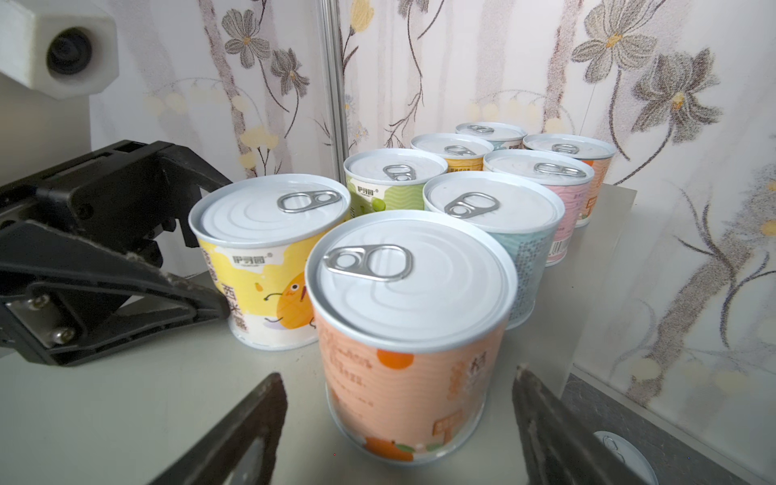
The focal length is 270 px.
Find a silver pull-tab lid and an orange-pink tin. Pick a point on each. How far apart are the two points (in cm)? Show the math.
Silver pull-tab lid: at (346, 260), depth ≈ 10.7 cm
Orange-pink tin: at (410, 277), depth ≈ 9.9 cm
Offset across the image ≈ 2.5 cm
Depth offset = 10.7 - 9.9 = 0.8 cm
Distance = sqrt(offset across the image^2 + depth offset^2) = sqrt(2.5^2 + 0.8^2) = 2.6 cm
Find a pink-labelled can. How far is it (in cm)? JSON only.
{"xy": [564, 174], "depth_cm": 19.0}
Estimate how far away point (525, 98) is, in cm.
47.3
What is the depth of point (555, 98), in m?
0.443
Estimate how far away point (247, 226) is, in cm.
12.9
